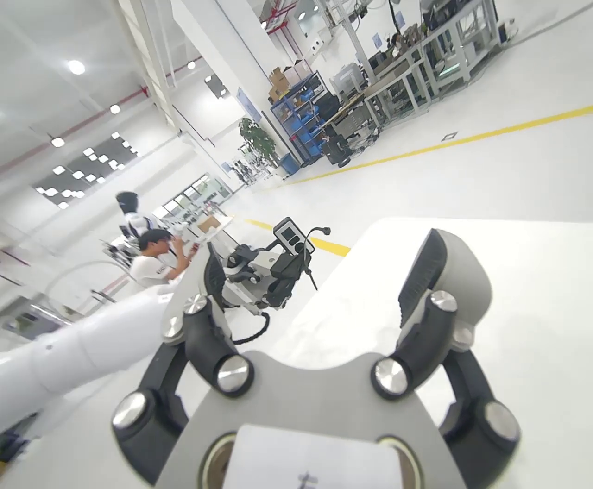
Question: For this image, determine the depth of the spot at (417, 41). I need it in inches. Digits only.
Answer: 116.8

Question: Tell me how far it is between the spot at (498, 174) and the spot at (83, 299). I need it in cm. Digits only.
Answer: 741.6

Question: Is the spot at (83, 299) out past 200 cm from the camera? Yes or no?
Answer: yes

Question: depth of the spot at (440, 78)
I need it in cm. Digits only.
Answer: 306.2

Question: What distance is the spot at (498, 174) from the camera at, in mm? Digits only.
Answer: 1406

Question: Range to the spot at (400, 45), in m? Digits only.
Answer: 3.155

